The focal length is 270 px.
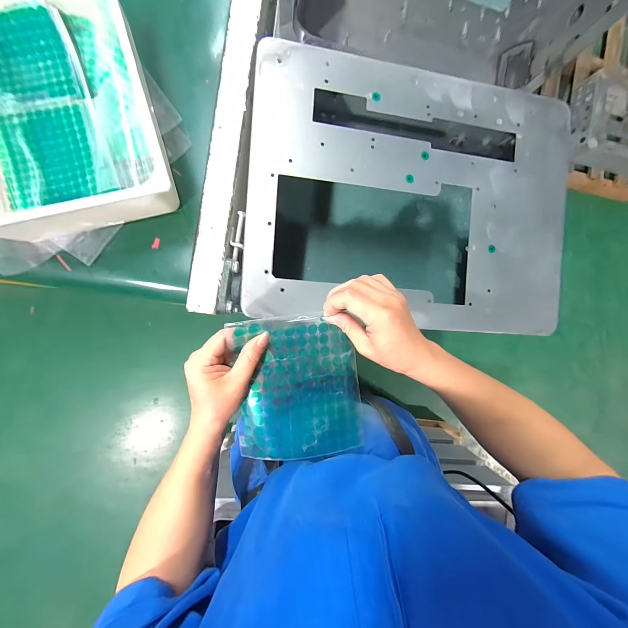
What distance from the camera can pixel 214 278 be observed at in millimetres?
442

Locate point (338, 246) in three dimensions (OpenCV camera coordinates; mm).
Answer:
(45, -123, 486)

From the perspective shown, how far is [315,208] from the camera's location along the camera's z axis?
46.8cm

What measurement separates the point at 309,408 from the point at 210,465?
0.111m

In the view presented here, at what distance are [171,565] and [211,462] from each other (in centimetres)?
9.0

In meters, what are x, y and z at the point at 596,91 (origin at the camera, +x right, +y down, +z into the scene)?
(1.196, -0.944, 1.142)

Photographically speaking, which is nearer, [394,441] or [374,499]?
[374,499]

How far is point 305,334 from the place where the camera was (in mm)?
287

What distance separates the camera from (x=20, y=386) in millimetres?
1130

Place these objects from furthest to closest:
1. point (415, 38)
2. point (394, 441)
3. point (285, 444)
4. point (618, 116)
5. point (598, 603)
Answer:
point (618, 116), point (415, 38), point (394, 441), point (285, 444), point (598, 603)

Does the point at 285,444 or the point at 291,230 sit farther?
the point at 291,230

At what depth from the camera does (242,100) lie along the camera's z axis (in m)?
0.445

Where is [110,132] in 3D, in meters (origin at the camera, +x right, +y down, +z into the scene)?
(-0.311, -0.277, 0.413)

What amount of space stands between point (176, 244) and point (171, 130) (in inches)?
7.23

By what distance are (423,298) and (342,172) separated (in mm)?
198

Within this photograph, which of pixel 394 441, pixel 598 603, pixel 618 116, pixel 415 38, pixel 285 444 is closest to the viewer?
pixel 598 603

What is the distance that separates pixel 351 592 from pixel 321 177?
0.391m

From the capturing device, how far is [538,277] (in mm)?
389

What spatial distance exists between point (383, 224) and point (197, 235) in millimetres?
326

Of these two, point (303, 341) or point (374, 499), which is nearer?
point (374, 499)

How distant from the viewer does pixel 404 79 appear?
1.181 feet

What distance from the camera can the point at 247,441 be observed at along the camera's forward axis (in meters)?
0.284

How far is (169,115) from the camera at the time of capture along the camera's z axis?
0.437 metres
